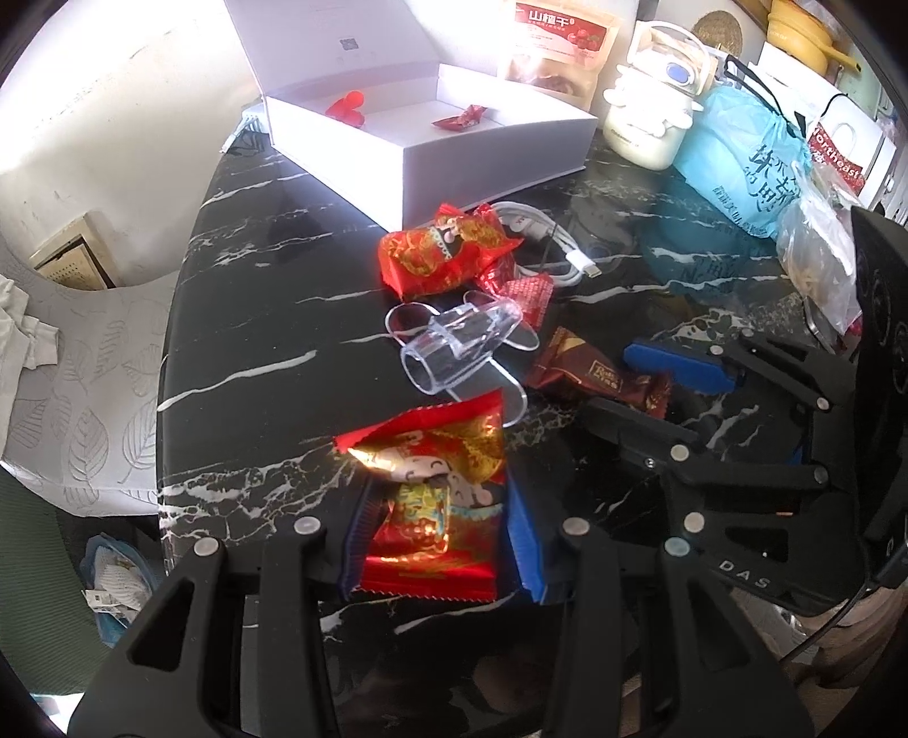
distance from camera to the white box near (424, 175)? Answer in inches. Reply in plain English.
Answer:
The distance from the camera to the white box near (424, 175) is 6.8 in.
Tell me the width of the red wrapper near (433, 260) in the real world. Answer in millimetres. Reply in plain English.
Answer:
For the red wrapper near (433, 260), the width is 30 mm.
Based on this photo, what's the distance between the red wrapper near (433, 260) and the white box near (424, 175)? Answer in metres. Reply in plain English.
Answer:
The straight-line distance between the red wrapper near (433, 260) and the white box near (424, 175) is 0.061 m.
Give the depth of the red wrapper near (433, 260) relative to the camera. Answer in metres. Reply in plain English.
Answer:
Along the camera's viewing axis, the red wrapper near (433, 260) is 0.151 m out.
